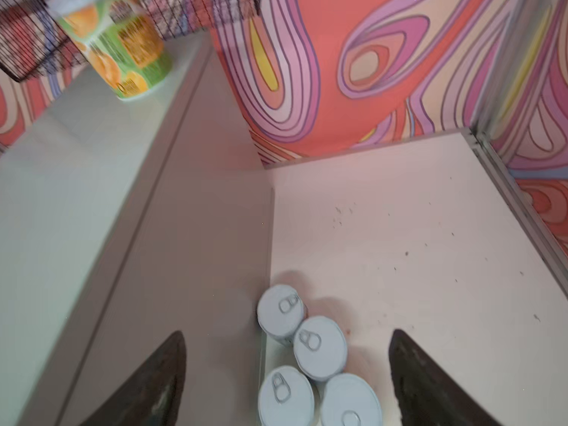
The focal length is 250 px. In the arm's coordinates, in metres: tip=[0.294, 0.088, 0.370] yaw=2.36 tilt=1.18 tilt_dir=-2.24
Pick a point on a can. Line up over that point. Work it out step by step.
Can: at (319, 341)
Going straight down, the gripper lands at: (341, 402)
Error right in the image ≈ -0.022 m
Error up in the image ≈ 0.067 m
Image right, in the arm's axes = (cos(yaw), sin(yaw)) = (cos(2.36), sin(2.36)) = (-0.710, 0.704)
Image up, in the arm's axes = (-sin(yaw), cos(yaw)) = (-0.704, -0.710)
Move = error right × image right + error up × image up = -0.022 × (-0.710, 0.704) + 0.067 × (-0.704, -0.710) = (-0.032, -0.063) m
Goal = tip + move = (0.294, 0.088) + (-0.032, -0.063) = (0.262, 0.025) m
Distance to move = √((-0.032)² + (-0.063)²) = 0.071 m
Lined up before the move (within 0.02 m)? 0.071 ≥ 0.02, so no
